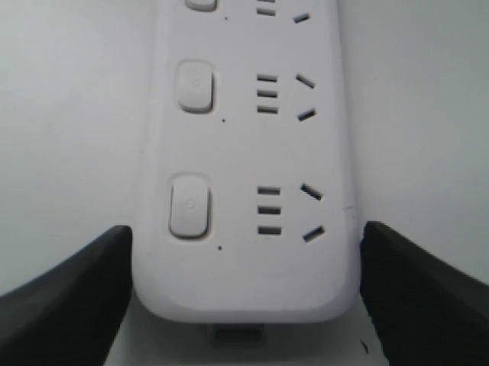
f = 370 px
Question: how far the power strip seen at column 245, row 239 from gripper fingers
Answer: Roughly 1 cm.

